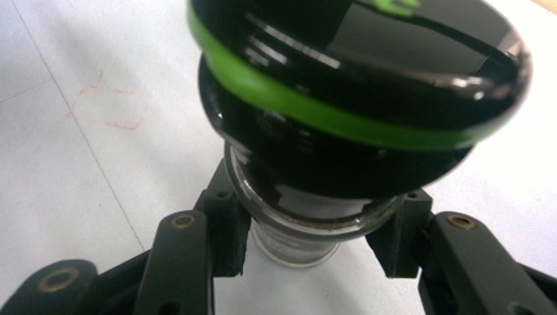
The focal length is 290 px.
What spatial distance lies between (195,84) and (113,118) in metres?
0.05

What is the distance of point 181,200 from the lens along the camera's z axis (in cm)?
13.8

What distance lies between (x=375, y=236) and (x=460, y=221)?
0.02 metres

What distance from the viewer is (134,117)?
0.519ft

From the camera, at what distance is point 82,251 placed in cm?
12.7

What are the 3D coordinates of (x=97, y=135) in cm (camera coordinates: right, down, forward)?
(-9.7, -1.2, 15.3)

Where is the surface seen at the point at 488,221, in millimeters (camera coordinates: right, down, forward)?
(100, 31, 135)

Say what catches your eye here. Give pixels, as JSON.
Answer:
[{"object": "black lid", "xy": [368, 72]}, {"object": "green band", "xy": [309, 108]}]

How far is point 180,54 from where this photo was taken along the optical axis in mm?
180

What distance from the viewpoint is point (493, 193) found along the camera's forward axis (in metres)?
0.14

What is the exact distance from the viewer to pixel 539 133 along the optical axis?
0.16 m

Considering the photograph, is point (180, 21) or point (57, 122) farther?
point (180, 21)

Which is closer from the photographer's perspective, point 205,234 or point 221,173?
point 205,234

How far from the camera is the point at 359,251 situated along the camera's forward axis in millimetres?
128

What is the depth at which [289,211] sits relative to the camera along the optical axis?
0.06 meters

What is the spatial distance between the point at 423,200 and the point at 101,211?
0.448 feet

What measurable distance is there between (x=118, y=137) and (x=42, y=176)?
0.04m

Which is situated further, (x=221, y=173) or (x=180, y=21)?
(x=180, y=21)
